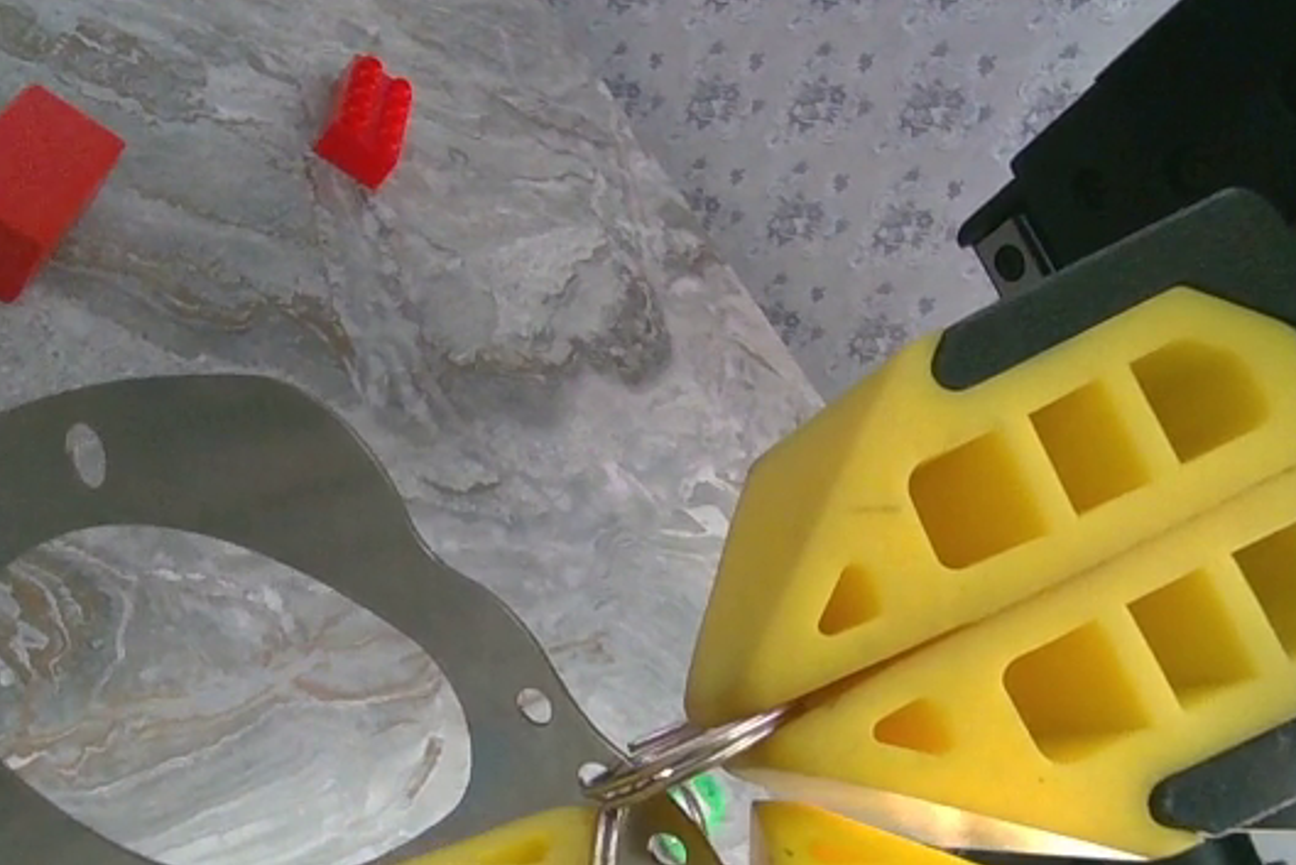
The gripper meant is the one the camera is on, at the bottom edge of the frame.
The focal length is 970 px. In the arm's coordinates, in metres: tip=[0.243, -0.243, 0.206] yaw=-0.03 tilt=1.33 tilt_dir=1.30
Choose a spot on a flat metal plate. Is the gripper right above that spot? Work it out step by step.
Flat metal plate: at (231, 457)
Where the gripper would land: (672, 855)
Offset right in the picture ≈ -0.020 m
Offset up in the picture ≈ 0.187 m
Picture right, in the arm's axes = (cos(yaw), sin(yaw)) = (cos(-0.03), sin(-0.03)) = (1.000, -0.030)
Picture up, in the arm's axes = (-sin(yaw), cos(yaw)) = (0.030, 1.000)
Move = offset right × picture right + offset up × picture up = -0.020 × (1.000, -0.030) + 0.187 × (0.030, 1.000) = (-0.014, 0.188) m
New position = tip + move = (0.243, -0.243) + (-0.014, 0.188) = (0.229, -0.055) m
Distance to move = √((-0.014)² + 0.188²) = 0.189 m
Lined up (within 0.02 m)? 0.189 ≥ 0.02, so no
